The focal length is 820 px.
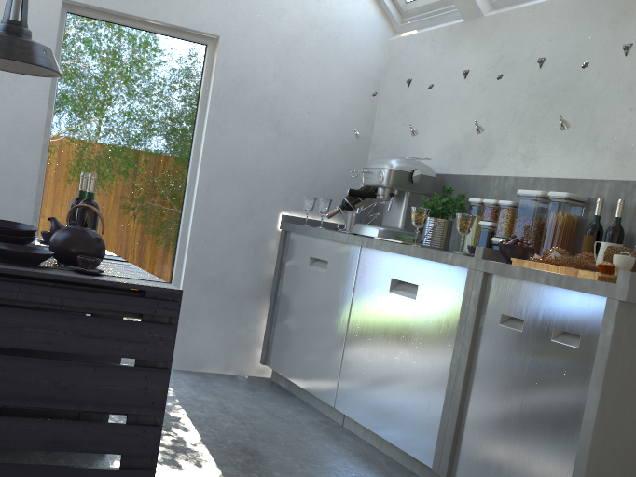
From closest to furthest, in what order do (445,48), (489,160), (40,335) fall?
(40,335), (489,160), (445,48)

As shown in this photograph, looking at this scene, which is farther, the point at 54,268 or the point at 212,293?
the point at 212,293

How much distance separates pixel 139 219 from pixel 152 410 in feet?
8.24

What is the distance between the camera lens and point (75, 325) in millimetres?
2551

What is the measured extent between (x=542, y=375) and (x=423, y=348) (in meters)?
0.76

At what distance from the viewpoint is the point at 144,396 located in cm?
267

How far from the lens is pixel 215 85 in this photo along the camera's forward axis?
5.10m

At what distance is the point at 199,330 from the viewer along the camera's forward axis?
5198 mm

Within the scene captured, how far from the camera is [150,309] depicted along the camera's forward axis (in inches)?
105

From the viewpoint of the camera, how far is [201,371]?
17.2 feet

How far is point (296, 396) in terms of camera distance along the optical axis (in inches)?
198

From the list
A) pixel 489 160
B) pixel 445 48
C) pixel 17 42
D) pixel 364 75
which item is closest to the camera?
pixel 17 42

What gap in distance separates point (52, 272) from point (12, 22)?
121cm

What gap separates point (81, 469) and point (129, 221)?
2.59 metres

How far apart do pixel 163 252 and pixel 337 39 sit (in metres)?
1.80

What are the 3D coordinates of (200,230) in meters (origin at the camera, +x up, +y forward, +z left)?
(0.05, 5.14, 0.75)

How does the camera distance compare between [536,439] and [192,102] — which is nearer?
[536,439]

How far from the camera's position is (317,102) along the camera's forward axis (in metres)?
5.42

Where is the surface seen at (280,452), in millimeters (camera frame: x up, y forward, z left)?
(-1001, 3783, 187)

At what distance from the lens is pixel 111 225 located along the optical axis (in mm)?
4958

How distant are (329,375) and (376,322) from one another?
21.1 inches

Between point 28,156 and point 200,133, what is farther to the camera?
point 200,133

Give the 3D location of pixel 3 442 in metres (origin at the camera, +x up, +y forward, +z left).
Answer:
(-0.65, 2.48, 1.01)
